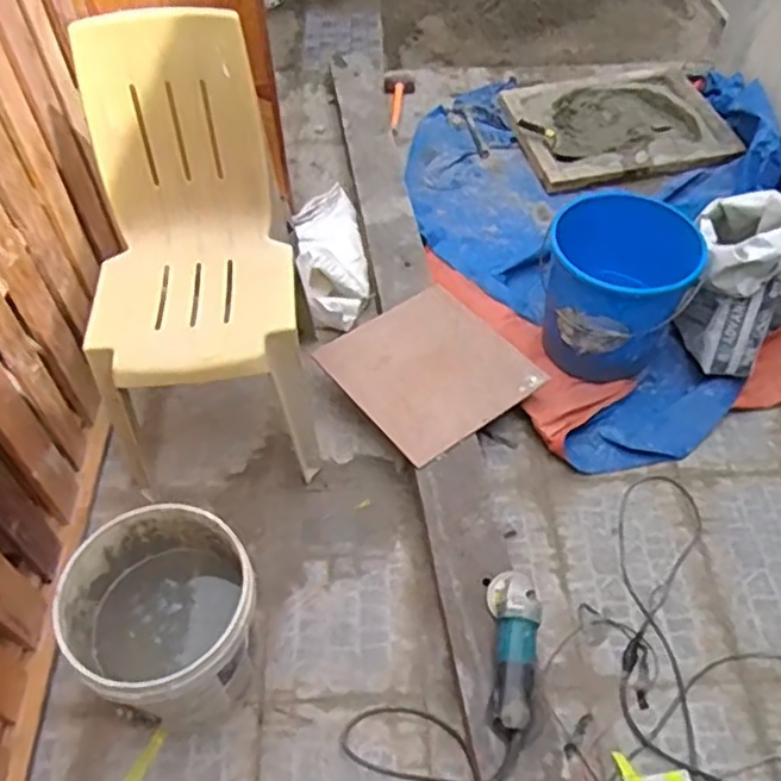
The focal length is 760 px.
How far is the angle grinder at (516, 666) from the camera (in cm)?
131.3
